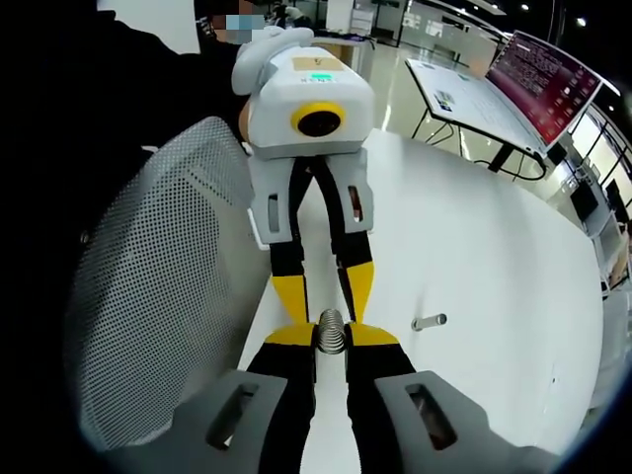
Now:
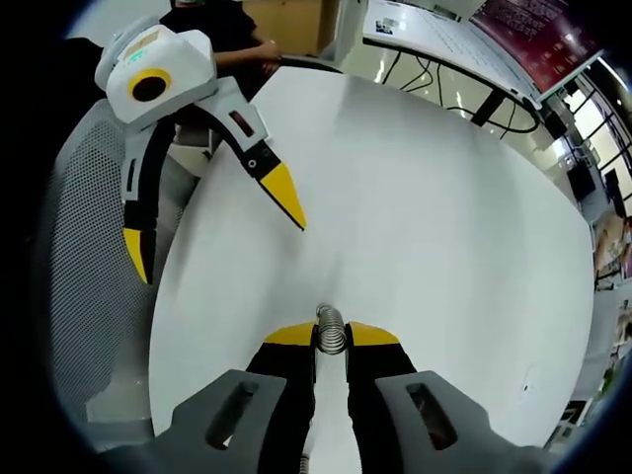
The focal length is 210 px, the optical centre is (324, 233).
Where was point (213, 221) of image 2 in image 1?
[319, 254]
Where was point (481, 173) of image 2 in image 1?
[501, 214]
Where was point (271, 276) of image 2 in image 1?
[376, 297]
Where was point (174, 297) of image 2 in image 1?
[279, 321]
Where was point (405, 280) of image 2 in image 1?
[464, 295]
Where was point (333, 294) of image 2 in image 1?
[421, 308]
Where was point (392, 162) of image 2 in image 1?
[444, 211]
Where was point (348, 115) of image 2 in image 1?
[408, 172]
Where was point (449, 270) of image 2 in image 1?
[489, 286]
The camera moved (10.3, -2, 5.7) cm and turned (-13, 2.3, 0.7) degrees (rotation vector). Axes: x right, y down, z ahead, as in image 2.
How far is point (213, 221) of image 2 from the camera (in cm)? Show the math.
Same point in image 1: (319, 254)
Lens distortion: too large to triangulate
Depth ≈ 20.3 cm
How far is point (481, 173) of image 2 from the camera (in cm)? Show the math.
Same point in image 1: (501, 214)
Lens distortion: too large to triangulate
Depth ≈ 25.2 cm
